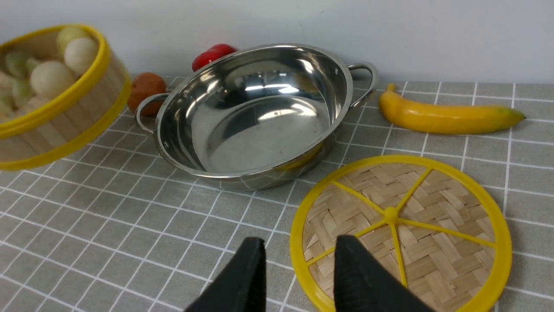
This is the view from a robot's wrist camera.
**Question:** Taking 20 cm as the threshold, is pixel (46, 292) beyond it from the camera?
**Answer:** yes

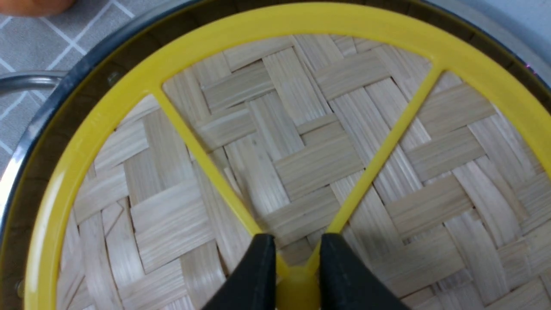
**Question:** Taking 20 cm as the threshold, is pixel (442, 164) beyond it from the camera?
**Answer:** no

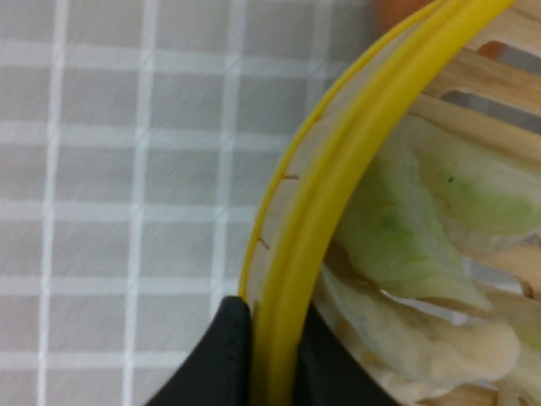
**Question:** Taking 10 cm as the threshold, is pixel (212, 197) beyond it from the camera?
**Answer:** yes

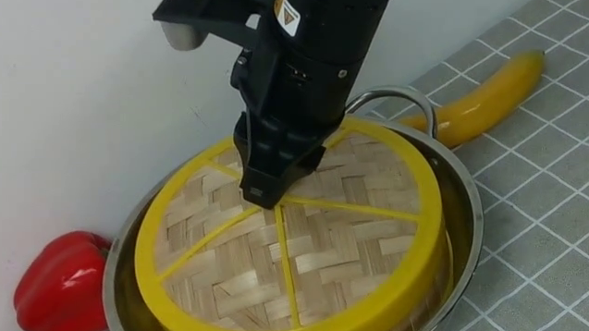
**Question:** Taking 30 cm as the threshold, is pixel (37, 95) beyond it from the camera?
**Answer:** yes

